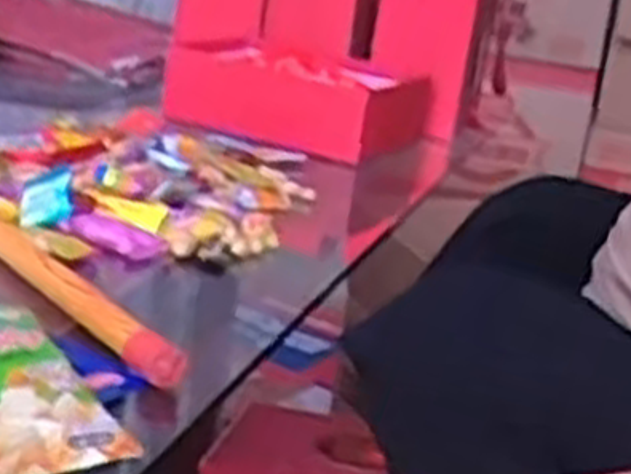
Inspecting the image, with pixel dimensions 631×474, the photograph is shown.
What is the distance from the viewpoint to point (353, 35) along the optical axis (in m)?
1.675

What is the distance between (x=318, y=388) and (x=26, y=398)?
4.000ft

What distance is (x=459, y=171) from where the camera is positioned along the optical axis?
282.4cm

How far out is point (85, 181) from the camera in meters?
1.091

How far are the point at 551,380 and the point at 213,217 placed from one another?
0.325 metres

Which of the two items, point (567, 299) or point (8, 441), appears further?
point (567, 299)

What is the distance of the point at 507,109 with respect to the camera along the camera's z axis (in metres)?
2.627

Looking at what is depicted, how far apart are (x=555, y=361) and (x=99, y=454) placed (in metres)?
0.356

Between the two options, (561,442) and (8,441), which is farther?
(561,442)

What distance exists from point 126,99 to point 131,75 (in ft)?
0.116

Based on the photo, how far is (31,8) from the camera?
1.656 m

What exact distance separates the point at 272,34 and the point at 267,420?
2.239ft

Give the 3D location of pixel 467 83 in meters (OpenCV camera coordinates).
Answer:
(0.202, -0.204, 1.689)

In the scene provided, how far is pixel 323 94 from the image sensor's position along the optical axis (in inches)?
57.91

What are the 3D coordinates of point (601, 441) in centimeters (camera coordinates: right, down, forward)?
(20.3, 14.5, 89.0)

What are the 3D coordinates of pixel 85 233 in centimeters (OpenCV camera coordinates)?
(-18.5, -0.3, 100.4)

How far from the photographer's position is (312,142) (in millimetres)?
1580

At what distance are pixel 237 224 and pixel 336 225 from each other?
0.372 metres

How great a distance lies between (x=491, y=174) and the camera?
282.3cm

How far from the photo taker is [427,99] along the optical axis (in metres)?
1.607
